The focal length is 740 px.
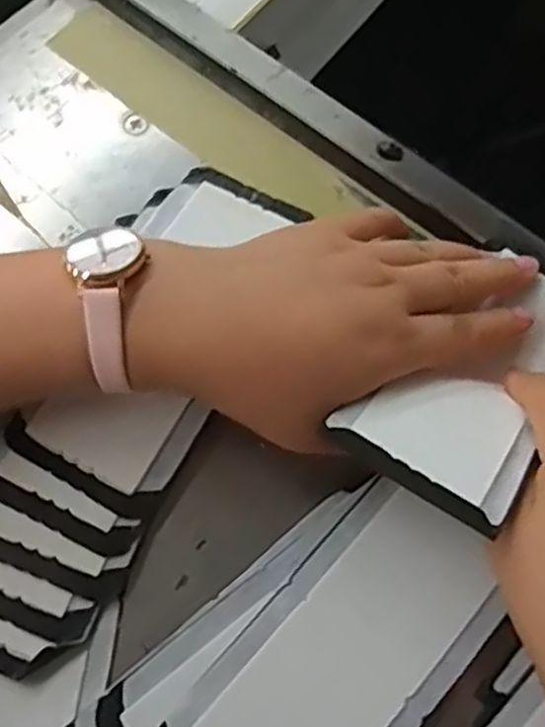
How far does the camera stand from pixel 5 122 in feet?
1.167

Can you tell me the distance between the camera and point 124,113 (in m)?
0.367

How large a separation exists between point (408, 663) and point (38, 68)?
32.4cm

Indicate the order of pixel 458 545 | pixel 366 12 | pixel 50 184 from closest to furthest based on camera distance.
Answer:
pixel 458 545, pixel 50 184, pixel 366 12

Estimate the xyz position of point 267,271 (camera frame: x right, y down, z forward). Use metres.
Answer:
(-0.003, -0.035, 0.276)

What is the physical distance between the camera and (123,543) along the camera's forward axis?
29.0 centimetres

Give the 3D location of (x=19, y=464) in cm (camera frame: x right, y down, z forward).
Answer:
(-10.3, 4.1, 29.2)

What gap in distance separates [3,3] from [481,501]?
1.107 feet

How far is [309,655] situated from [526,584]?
0.275ft

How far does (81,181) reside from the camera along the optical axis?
34.9cm

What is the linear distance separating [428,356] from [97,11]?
0.842ft

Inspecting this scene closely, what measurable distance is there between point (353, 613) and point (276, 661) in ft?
0.114

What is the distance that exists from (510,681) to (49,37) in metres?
0.370

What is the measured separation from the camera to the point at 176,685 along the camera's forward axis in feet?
0.908

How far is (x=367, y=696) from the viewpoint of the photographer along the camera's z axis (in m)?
0.281

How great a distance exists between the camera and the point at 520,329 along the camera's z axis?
32.7 centimetres

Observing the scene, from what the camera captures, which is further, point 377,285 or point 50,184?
point 50,184

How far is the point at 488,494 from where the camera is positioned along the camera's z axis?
10.59 inches

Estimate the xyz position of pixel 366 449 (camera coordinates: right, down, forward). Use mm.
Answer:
(33, 31, 273)

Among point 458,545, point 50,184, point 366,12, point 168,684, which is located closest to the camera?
point 168,684

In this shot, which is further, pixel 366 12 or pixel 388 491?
pixel 366 12

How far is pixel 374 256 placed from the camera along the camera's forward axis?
0.299 m
